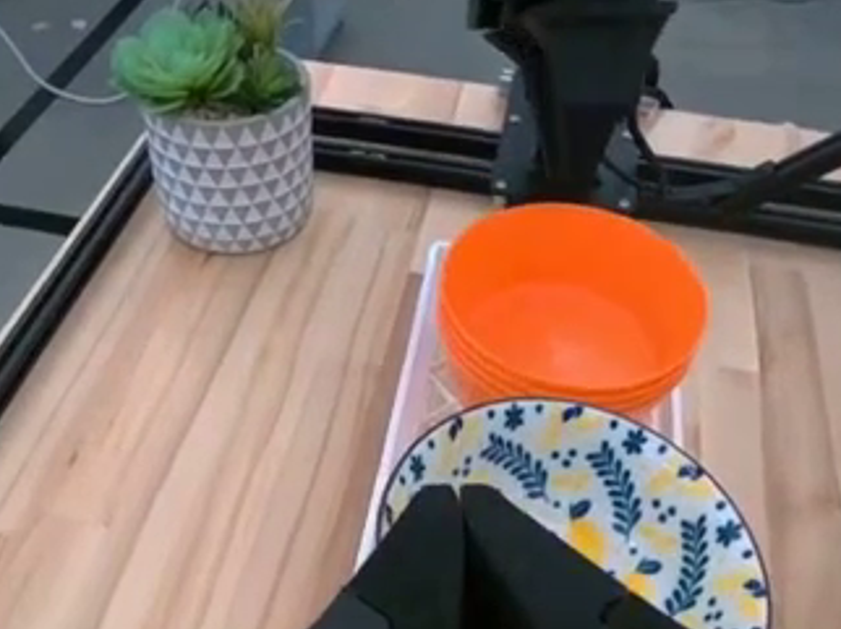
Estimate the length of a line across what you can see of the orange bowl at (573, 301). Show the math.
True size ≈ 11.8 cm
Opposite edges: (443, 288), (705, 317)
Size in the image = √((705 − 443)² + (317 − 288)²) = 264 px
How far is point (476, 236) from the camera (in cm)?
40.2
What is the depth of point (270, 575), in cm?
51.7
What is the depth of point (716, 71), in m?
2.69
